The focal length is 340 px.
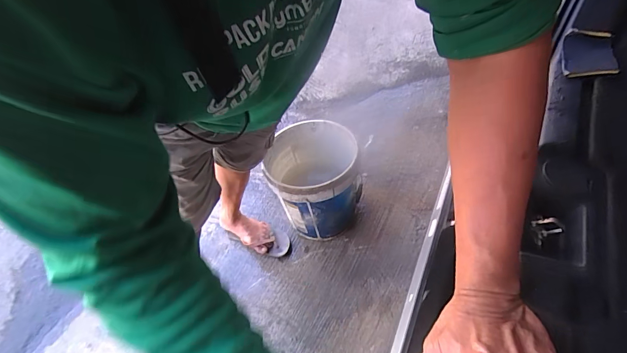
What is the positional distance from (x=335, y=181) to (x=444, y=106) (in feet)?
3.062

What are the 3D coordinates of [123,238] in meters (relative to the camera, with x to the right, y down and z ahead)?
(-0.150, 0.049, 0.271)

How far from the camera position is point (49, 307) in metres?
1.202

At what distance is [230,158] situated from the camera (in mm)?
887

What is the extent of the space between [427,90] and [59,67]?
182.0cm

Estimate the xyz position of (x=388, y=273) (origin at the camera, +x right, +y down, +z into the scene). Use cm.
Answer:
(24.8, 32.0, 112.9)

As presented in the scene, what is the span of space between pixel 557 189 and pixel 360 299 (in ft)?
2.461

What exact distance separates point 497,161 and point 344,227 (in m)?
0.975

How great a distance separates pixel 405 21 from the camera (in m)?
2.016

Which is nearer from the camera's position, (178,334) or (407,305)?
(178,334)

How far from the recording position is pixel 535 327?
1.040 feet

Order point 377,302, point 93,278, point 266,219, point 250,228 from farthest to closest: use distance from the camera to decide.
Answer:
point 266,219 > point 250,228 > point 377,302 > point 93,278

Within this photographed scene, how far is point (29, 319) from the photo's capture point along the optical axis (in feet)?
3.851

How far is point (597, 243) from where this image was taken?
39.4 centimetres

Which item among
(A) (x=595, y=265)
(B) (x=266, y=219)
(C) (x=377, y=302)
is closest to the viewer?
(A) (x=595, y=265)

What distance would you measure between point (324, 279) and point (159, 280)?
3.006 feet

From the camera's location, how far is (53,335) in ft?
3.820

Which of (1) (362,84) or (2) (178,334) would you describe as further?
(1) (362,84)

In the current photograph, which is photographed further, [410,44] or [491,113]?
[410,44]

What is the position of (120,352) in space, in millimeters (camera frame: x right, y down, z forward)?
(-611, 557, 1087)

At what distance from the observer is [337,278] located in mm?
1146

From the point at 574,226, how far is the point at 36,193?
544mm

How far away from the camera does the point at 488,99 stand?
1.042 ft
